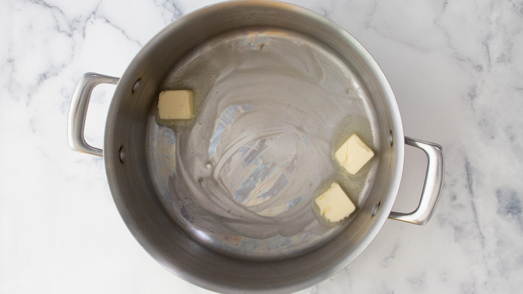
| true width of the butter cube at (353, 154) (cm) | 3.0 |
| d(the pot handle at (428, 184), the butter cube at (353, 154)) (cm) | 8.1 |
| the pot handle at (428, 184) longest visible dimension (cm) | 7.0 |
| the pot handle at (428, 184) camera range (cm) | 38.3 |
